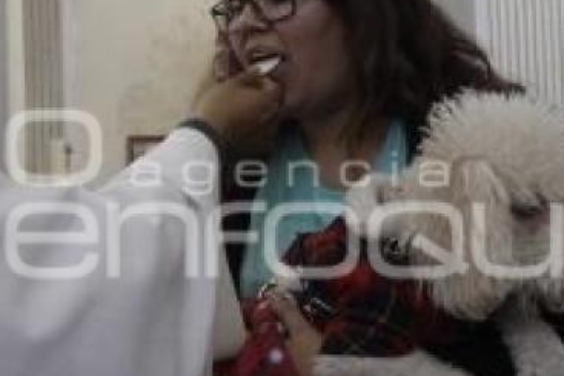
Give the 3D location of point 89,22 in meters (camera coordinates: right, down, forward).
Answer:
(-1.11, -0.96, 6.65)

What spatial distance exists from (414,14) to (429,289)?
18.2 inches

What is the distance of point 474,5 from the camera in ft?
20.6

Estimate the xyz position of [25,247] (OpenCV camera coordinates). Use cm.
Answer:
(-27, 6, 121)

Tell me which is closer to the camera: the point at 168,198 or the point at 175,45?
the point at 168,198

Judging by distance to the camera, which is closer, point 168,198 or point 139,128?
point 168,198

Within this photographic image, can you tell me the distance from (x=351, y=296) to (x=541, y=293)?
23 cm

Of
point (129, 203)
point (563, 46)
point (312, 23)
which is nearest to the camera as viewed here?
point (129, 203)

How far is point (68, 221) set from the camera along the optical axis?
1241 millimetres

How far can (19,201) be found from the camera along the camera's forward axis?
123cm

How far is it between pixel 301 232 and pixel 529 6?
4956mm

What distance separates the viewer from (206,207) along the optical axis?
1.37 metres

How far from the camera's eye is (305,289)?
1512 mm

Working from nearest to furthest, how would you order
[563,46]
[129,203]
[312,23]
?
[129,203] → [312,23] → [563,46]

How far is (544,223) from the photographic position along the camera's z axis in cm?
145

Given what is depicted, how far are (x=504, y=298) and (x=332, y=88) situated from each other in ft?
1.40

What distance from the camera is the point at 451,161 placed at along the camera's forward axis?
1.45m

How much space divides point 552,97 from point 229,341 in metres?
5.25

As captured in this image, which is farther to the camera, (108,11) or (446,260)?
(108,11)

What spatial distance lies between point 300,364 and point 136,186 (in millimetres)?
305

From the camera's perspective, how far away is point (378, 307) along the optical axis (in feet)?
4.68

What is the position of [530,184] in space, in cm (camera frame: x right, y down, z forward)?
(30, 0, 144)

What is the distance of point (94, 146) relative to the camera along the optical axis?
19.0ft
